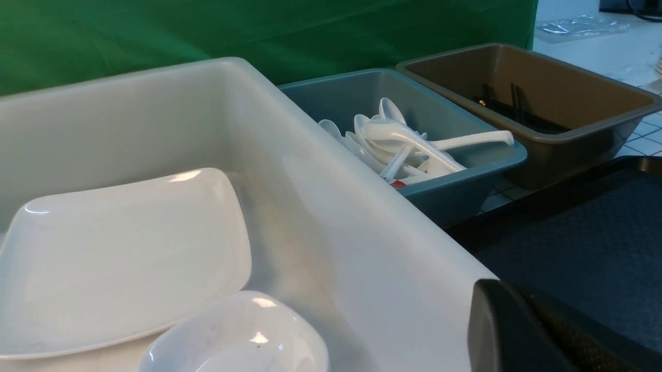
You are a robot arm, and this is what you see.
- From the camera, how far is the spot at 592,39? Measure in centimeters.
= 105.2
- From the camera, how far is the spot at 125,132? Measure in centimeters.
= 53.6
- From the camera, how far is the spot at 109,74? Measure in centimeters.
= 53.0
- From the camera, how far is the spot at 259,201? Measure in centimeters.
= 55.5
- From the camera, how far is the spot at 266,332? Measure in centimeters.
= 37.1
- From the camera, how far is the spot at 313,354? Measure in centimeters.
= 33.7
